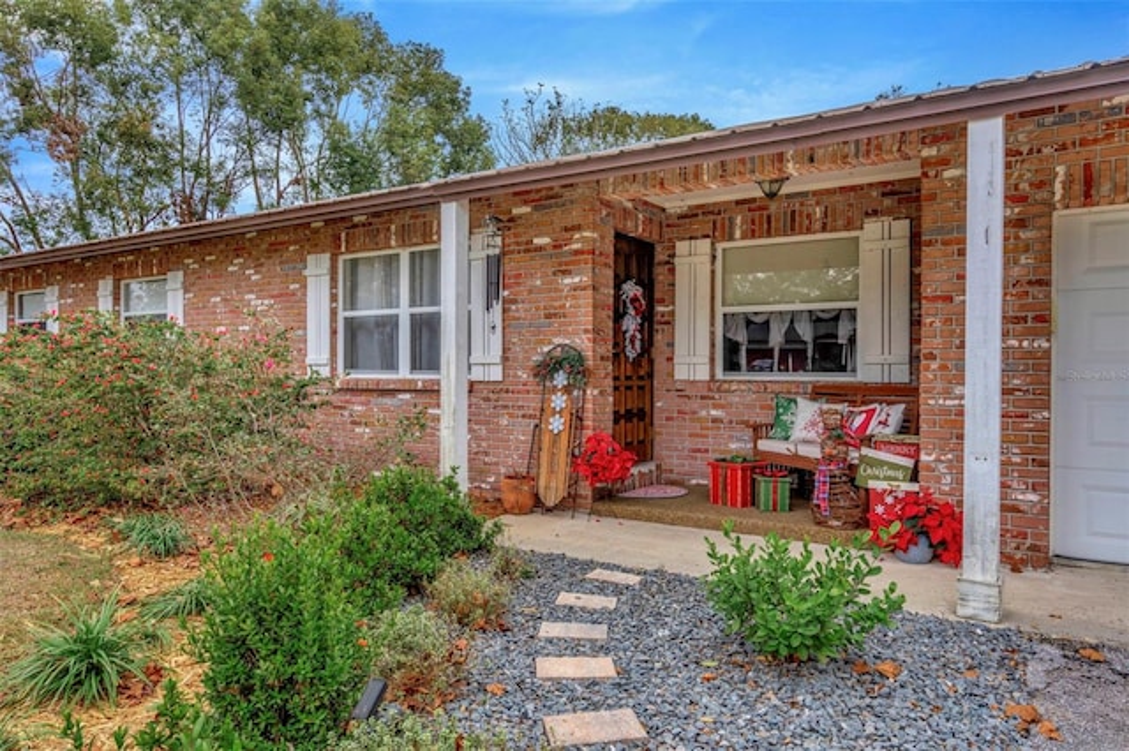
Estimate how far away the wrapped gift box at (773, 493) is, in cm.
534.8
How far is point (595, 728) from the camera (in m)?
2.371
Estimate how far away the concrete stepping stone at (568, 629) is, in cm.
323.4
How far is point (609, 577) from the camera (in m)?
4.023
